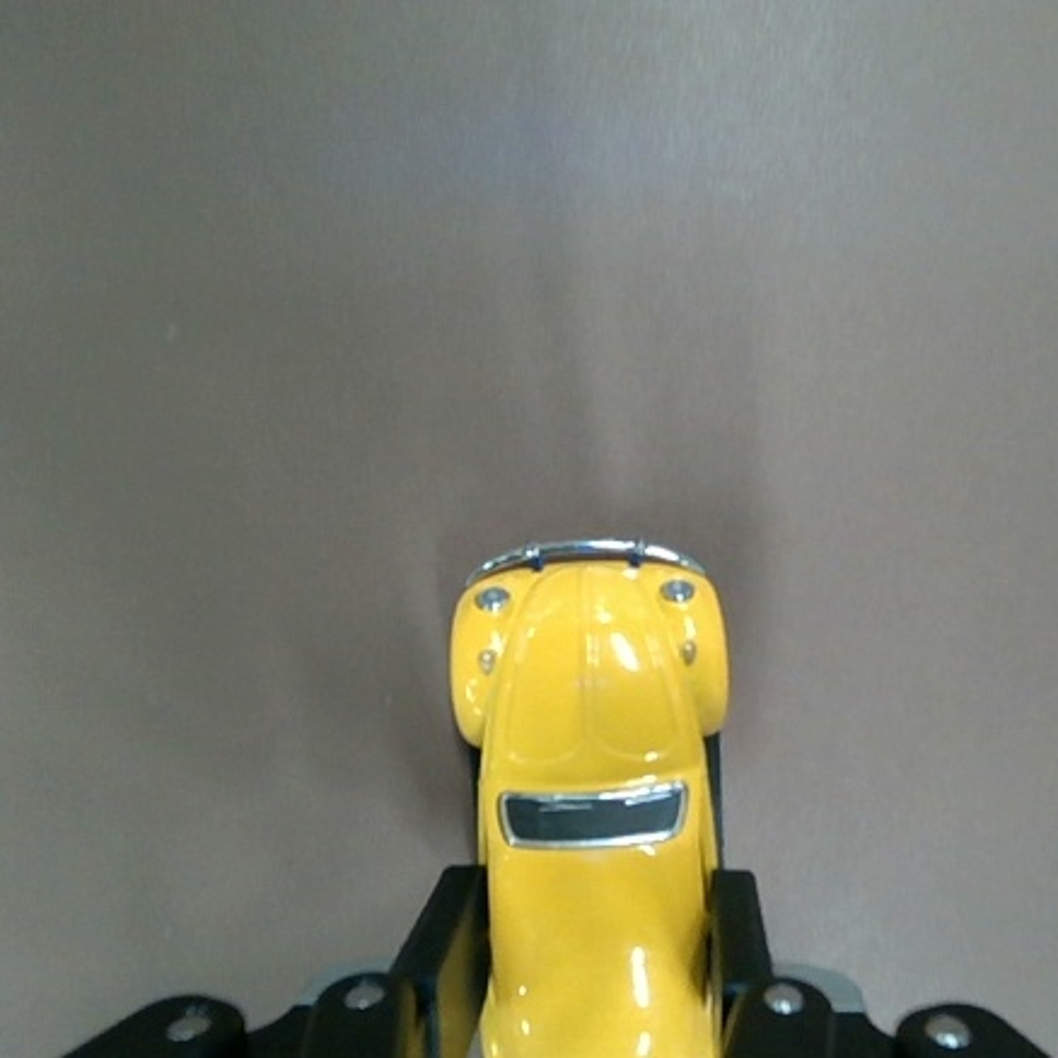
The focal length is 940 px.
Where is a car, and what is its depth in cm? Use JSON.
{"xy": [590, 824], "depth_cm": 13.9}
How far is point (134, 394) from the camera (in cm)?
15.9
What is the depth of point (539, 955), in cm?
14.0
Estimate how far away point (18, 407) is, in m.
0.16
